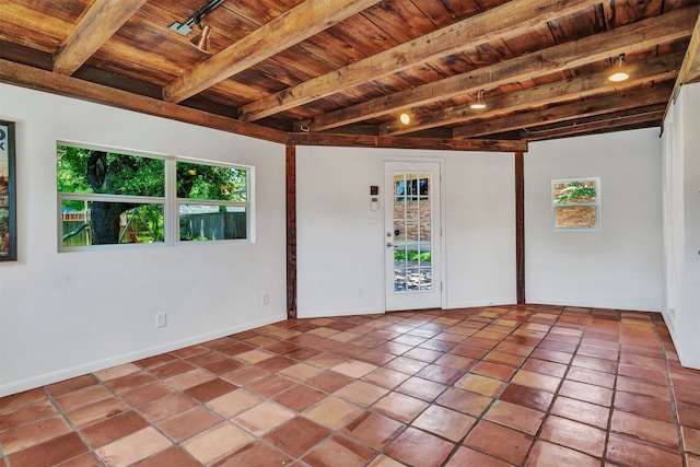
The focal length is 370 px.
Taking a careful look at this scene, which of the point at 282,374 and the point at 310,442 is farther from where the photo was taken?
the point at 282,374

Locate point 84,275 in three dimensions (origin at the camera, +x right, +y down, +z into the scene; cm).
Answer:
(-205, 32, 289)

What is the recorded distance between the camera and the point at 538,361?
3.10m

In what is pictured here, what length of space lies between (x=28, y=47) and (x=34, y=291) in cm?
170

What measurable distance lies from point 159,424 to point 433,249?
3667 millimetres

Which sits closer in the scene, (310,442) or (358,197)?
(310,442)

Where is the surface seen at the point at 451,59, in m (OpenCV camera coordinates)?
(0.78, -1.34, 2.88)

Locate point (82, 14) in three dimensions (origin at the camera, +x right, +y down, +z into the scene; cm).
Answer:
(-158, -129, 221)

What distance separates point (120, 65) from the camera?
287 cm

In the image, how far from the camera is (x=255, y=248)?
4.14m

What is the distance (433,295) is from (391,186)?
1.56 m

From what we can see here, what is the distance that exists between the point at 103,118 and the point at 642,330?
5.43 meters

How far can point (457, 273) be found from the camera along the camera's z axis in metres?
5.03

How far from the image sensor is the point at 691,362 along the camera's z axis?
2.91 metres

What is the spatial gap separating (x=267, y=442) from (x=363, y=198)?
3173 millimetres

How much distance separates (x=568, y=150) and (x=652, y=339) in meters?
2.53

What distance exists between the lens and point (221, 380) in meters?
2.79

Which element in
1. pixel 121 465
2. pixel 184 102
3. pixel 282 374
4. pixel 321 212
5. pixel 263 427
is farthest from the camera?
pixel 321 212

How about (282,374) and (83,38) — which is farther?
(282,374)

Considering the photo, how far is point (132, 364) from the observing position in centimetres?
309

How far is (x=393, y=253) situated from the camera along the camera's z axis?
483 centimetres

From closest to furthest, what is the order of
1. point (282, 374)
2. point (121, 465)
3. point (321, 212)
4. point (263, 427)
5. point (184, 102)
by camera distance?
point (121, 465) < point (263, 427) < point (282, 374) < point (184, 102) < point (321, 212)

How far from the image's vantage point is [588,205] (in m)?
4.89
